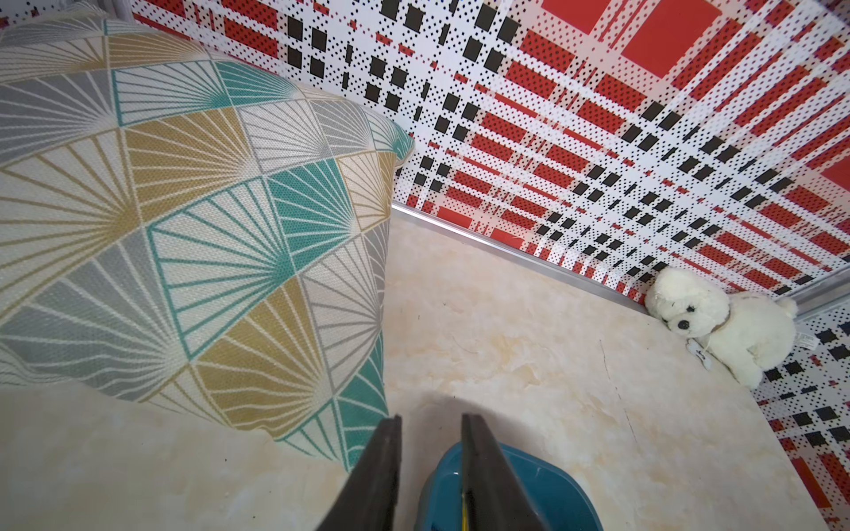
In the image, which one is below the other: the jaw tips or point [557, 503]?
point [557, 503]
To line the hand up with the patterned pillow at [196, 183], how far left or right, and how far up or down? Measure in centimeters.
left by 14.6 and up by 4.5
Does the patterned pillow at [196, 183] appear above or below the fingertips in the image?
above
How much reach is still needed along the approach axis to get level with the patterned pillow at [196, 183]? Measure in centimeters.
12.6
